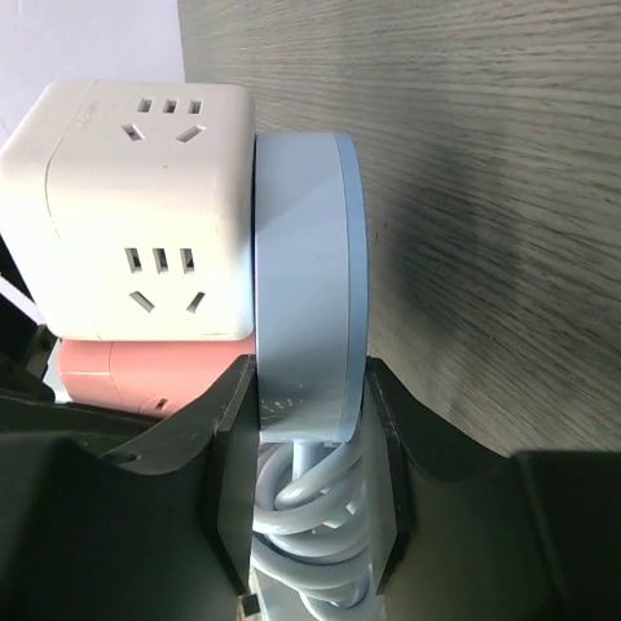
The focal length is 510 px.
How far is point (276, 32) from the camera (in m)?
0.292
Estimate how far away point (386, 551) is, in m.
0.097
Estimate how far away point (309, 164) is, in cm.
12.8
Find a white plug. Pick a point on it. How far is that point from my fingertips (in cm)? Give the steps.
Where the fingertips would meet: pixel (313, 371), depth ≈ 14.9 cm
White plug: pixel (118, 190), depth ≈ 10.8 cm
Forward = object depth - fingertip depth = 10.8 - 14.9 = -4.1 cm
Right of the fingertips ≈ -4.1 cm
Down from the fingertips ≈ -4.4 cm
Total distance = √(forward² + right² + down²) = √((-4.1)² + (-4.1)² + (-4.4)²) = 7.3 cm
